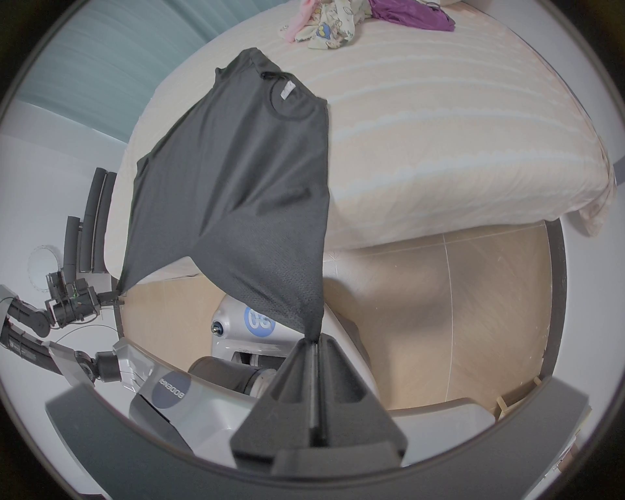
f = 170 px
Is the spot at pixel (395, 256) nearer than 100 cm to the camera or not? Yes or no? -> yes
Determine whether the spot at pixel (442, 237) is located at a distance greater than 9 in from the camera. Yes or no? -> yes
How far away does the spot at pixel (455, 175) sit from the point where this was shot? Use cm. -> 15.2 cm
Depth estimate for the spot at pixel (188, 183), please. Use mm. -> 251 mm
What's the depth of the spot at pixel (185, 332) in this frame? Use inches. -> 33.4 in
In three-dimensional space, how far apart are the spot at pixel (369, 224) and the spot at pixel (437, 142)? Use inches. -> 5.4 in
